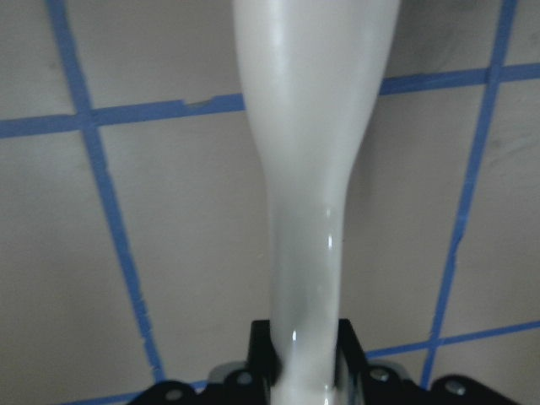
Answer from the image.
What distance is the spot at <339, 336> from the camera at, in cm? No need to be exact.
14 cm
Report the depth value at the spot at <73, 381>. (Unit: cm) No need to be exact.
31 cm
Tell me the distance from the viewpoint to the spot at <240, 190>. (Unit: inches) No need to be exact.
10 in
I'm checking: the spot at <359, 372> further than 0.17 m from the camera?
no
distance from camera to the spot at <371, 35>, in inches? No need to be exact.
4 in
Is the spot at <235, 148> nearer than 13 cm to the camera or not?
no
